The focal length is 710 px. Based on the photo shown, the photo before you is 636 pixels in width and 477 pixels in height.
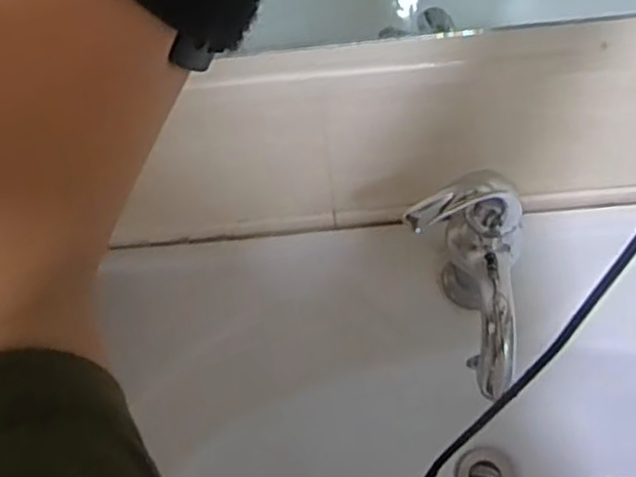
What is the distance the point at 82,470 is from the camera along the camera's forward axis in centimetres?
18.4

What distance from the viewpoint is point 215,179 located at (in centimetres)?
64.4

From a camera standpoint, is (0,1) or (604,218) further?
(604,218)

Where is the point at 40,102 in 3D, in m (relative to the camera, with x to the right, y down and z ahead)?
(-0.068, -0.033, 0.174)

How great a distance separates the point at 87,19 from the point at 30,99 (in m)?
0.024

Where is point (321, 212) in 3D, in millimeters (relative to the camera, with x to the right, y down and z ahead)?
(3, -26, 690)

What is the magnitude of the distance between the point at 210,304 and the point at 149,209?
0.358ft

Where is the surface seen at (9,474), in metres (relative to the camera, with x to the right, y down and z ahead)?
(-0.073, 0.056, 0.175)

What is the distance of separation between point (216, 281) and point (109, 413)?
48.0 cm

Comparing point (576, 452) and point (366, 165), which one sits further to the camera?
point (576, 452)

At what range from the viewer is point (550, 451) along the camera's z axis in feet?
2.483

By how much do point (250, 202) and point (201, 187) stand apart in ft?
0.164

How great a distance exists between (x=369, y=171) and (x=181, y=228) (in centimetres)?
18.2

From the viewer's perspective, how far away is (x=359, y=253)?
27.71 inches

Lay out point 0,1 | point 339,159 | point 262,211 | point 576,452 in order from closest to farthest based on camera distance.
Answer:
point 0,1, point 339,159, point 262,211, point 576,452

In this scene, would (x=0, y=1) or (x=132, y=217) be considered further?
(x=132, y=217)

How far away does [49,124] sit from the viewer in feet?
0.579

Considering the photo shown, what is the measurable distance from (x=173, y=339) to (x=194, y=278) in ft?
0.196

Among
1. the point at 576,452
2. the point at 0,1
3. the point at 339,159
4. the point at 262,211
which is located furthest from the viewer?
the point at 576,452

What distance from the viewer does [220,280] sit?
0.686 m

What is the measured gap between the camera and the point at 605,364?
2.424ft

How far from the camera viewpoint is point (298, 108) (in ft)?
1.818

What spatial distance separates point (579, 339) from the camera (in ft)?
2.459
